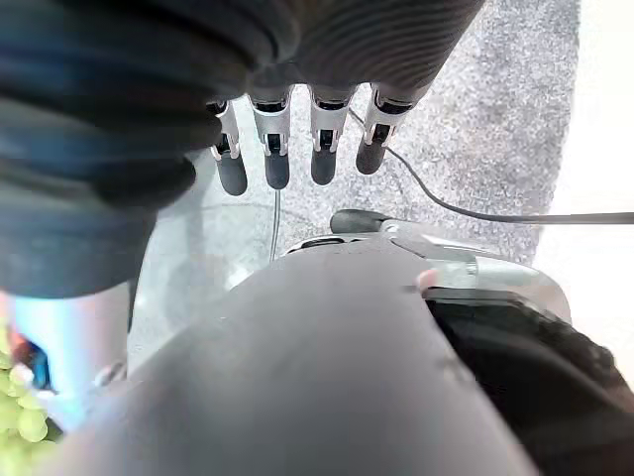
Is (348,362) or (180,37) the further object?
(348,362)

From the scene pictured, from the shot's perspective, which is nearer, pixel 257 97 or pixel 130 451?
pixel 130 451

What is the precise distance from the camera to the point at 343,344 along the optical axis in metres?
0.10

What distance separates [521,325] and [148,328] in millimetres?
790

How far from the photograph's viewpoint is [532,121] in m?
0.61

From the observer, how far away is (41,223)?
0.05 m

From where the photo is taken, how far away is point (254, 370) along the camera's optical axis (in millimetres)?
96

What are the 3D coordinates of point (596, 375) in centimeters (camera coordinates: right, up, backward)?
(8.6, -3.5, -9.1)

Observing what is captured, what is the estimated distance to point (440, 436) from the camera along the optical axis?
3.07 inches

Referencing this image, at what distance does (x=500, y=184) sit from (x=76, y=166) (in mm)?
722

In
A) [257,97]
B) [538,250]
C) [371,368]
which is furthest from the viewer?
[538,250]

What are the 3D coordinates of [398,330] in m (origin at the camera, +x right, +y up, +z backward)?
(0.034, -0.027, -0.112)

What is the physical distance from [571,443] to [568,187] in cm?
71.1

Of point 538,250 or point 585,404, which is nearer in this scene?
point 585,404

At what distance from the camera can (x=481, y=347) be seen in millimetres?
103

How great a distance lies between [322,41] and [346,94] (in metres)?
0.05

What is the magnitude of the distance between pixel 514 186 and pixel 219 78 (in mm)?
711

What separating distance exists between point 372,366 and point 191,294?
2.269ft

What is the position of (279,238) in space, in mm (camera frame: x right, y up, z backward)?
(-48, 35, -688)

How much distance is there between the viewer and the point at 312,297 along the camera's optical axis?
0.422 feet

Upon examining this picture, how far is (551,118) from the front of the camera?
1.971 ft

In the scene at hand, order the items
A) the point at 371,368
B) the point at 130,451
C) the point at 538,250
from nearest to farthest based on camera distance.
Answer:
1. the point at 130,451
2. the point at 371,368
3. the point at 538,250

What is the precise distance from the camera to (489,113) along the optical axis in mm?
619
